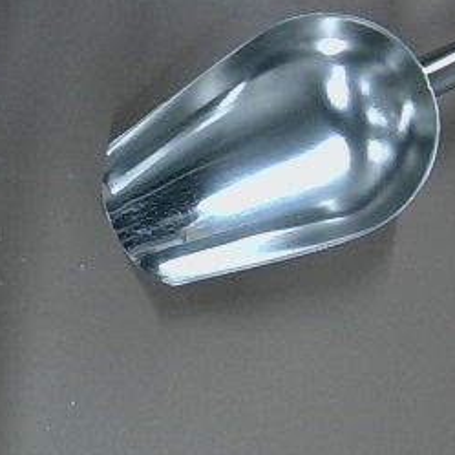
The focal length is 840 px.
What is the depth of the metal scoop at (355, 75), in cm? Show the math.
True size ≈ 8.4 cm
Edge pixels: (315, 14), (424, 178)
Apparent size = √((424 − 315)² + (178 − 14)²) = 197 px
Depth = focal length × true size / apparent size = 840 × 8.4 / 197 = 35.8 cm
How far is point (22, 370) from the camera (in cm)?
39.3
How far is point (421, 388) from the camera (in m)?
0.395
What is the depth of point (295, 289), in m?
0.396
